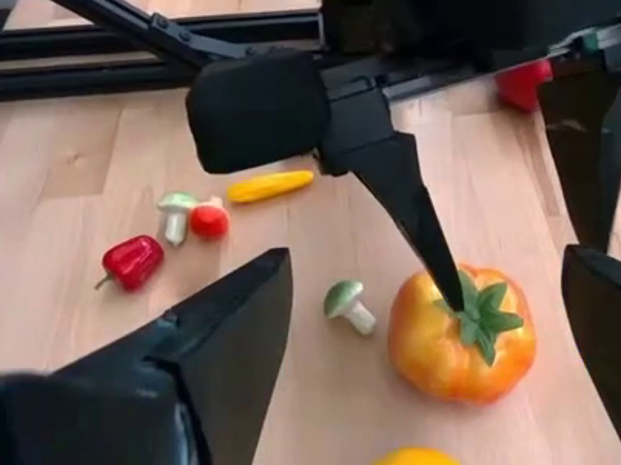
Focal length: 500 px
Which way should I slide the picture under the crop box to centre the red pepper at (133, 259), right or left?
Right
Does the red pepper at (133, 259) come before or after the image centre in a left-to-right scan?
Before
